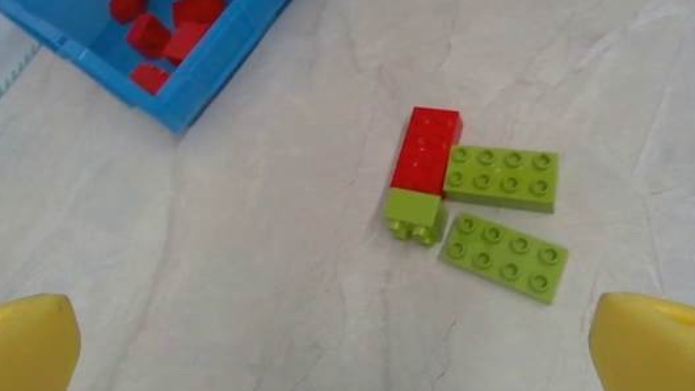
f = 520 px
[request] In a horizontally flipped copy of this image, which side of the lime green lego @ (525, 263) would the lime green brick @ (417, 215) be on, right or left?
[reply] Right.
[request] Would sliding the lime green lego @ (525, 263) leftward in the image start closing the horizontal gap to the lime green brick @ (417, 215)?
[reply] Yes.
